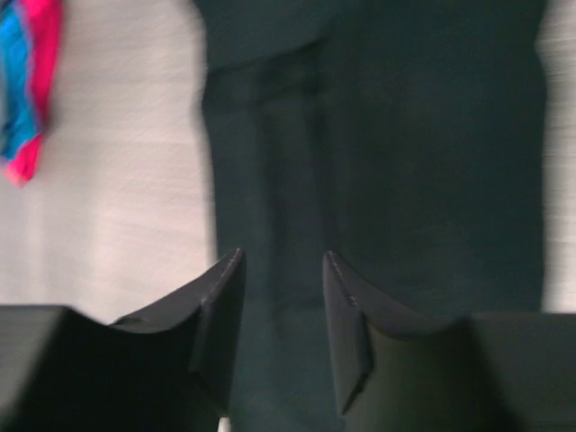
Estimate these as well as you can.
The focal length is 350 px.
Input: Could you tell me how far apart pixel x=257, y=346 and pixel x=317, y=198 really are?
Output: About 14.9 cm.
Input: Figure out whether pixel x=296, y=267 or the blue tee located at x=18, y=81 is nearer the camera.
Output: Pixel x=296, y=267.
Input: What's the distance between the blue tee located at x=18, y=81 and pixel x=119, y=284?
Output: About 26.1 cm.
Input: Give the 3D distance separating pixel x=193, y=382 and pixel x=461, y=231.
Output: About 21.6 cm.
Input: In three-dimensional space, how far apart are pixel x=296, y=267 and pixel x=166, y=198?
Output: About 15.8 cm.
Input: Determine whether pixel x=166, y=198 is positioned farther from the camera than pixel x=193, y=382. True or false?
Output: True.
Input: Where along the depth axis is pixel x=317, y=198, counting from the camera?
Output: About 28.0 cm.
